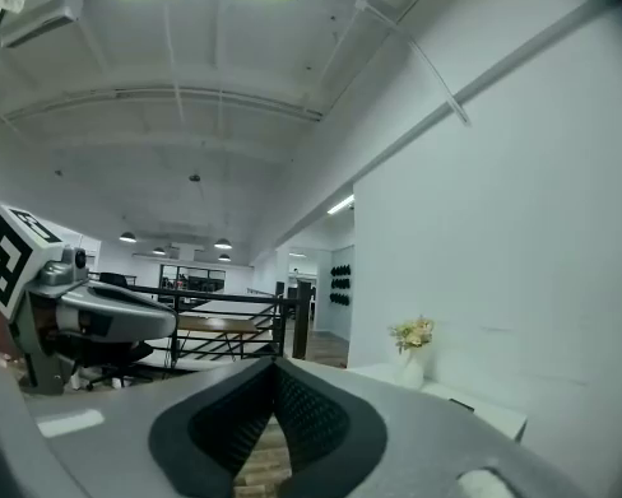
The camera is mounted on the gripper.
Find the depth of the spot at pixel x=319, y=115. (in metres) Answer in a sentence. The range from the camera to the spot at pixel x=319, y=115 is 2.305 metres.
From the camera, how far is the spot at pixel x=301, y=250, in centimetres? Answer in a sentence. The z-distance from the camera to the spot at pixel x=301, y=250 is 536.6 centimetres.
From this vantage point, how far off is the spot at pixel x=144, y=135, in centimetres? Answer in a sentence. The estimated depth of the spot at pixel x=144, y=135 from the camera is 225.7 centimetres.
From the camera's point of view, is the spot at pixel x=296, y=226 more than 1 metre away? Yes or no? yes
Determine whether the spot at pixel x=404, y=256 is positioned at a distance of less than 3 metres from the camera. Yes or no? yes
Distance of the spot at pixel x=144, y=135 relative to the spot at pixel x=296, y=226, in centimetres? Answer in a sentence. As the crow flies, the spot at pixel x=296, y=226 to the spot at pixel x=144, y=135 is 302.9 centimetres.
